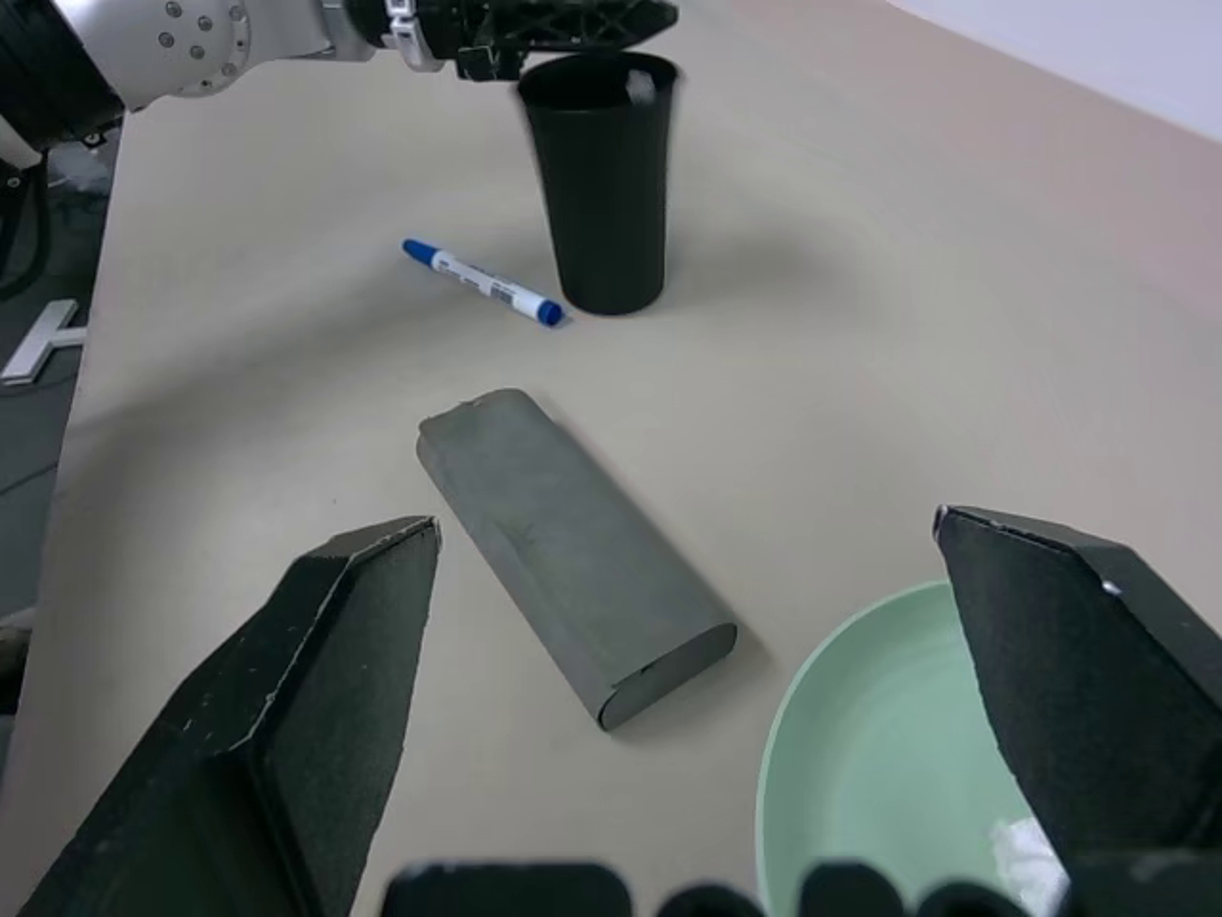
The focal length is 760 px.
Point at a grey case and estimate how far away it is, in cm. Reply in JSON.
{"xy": [631, 621], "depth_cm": 25.0}
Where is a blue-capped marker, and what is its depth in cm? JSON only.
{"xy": [443, 262], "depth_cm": 43.3}
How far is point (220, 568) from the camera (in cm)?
30.5
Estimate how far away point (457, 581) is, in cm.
29.3
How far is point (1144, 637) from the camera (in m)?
0.07
